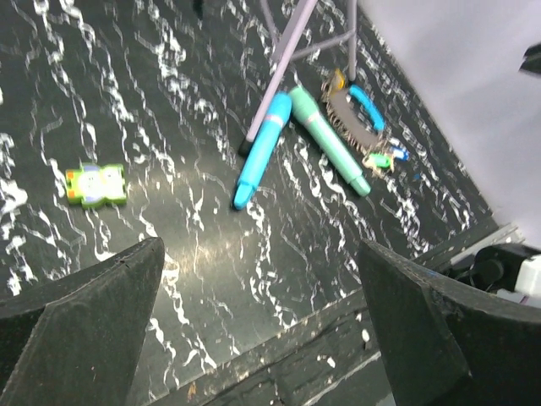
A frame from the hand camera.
Input: Forward distance along the approach axis, fingertips to the green toy at (x=93, y=185)? [cm]
Output: 21.0 centimetres
Input: Can you see if the green toy at (x=93, y=185) is left of the fingertips?
Output: Yes
